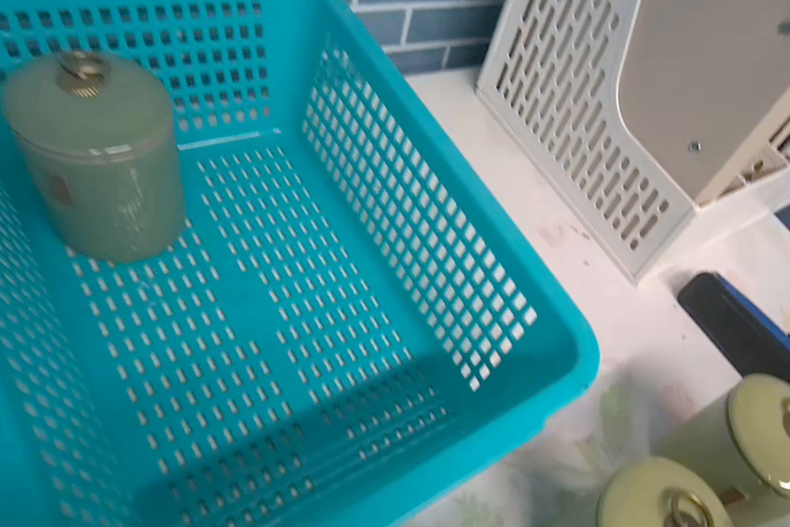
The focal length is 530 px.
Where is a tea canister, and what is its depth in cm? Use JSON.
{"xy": [84, 105], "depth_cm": 28.6}
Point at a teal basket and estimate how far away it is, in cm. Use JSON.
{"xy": [227, 402], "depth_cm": 32.6}
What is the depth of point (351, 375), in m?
0.361
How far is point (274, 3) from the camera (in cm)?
37.8
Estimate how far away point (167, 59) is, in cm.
36.7
